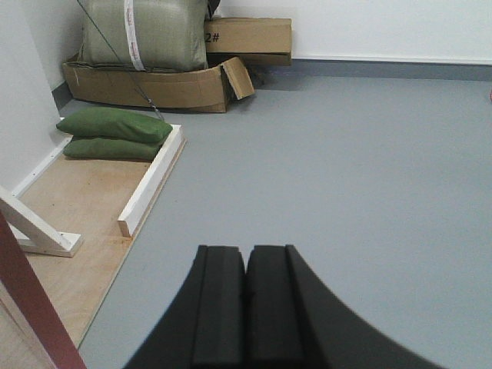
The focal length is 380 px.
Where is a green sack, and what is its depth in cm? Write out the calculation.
Pixel: (91, 122)
Endpoints: (64, 119), (171, 129)
Apparent size = sqrt((171 - 64)^2 + (129 - 119)^2) = 107 px
Actual size: about 46.9 cm
Distance from the camera = focal length * actual size / apparent size = 380 * 46.9 / 107 = 166.6 cm
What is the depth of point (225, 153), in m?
1.773
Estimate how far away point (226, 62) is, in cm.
200.7
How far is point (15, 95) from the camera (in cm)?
151.0
